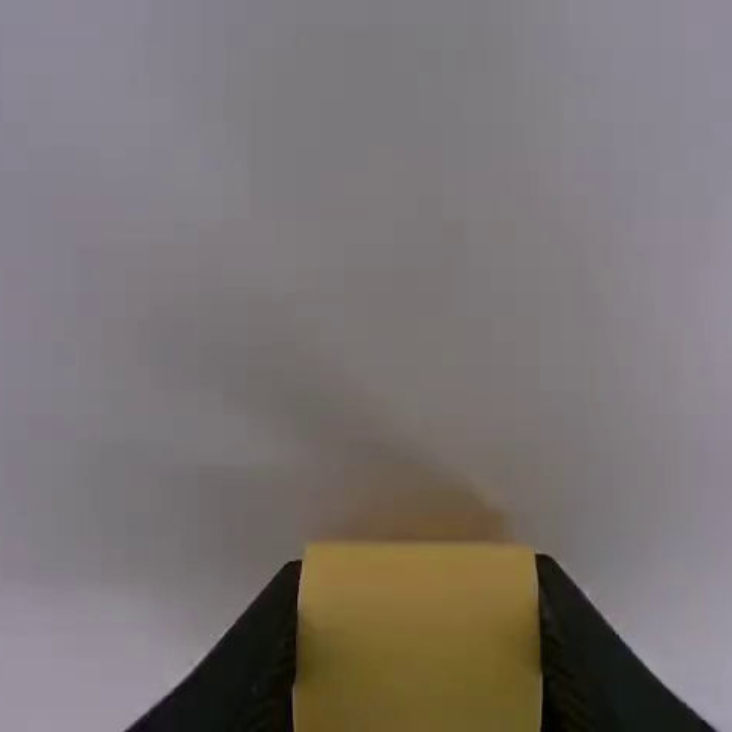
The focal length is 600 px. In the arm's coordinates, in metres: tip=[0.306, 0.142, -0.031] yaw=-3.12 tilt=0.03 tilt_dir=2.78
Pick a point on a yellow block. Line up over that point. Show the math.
Yellow block: at (420, 633)
Going straight down, the gripper lands at: (424, 592)
Error right in the picture ≈ -0.002 m
Error up in the picture ≈ 0.008 m (measured parallel to the ground, though from here the point appears below the landing spot)
Picture right, in the arm's axes = (cos(yaw), sin(yaw)) = (cos(-3.12), sin(-3.12)) = (-1.000, -0.022)
Picture up, in the arm's axes = (-sin(yaw), cos(yaw)) = (0.022, -1.000)
Move = error right * picture right + error up * picture up = -0.002 * (-1.000, -0.022) + 0.008 * (0.022, -1.000) = (0.002, -0.008) m
Target = tip + move = (0.306, 0.142) + (0.002, -0.008) = (0.308, 0.134) m
Length of the move = sqrt(0.002^2 + (-0.008)^2) = 0.008 m
Lined up before the move (within 0.02 m)? 0.008 < 0.02, so yes
